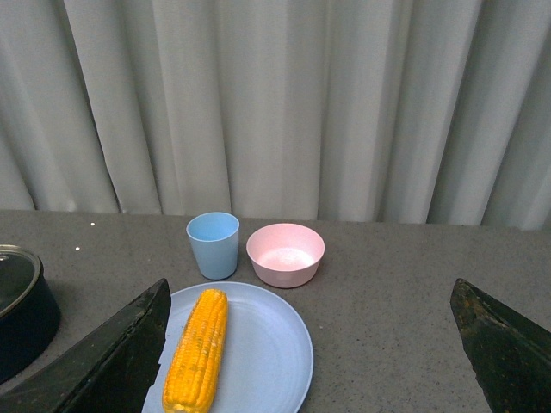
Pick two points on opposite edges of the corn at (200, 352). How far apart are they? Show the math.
Physical size ≈ 4.9 cm
Endpoints: (177, 348), (221, 357)
Apparent size = sqrt((221 - 177)^2 + (357 - 348)^2) = 45 px
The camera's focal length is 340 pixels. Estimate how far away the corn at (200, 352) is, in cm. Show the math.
Distance = focal length * physical size / apparent size = 340 * 4.9 / 45 = 37.0 cm
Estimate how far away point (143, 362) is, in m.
0.083
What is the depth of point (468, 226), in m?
0.653
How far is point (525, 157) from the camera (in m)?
0.604
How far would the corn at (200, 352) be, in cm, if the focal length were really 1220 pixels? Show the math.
Distance = focal length * physical size / apparent size = 1220 * 4.9 / 45 = 132.8 cm
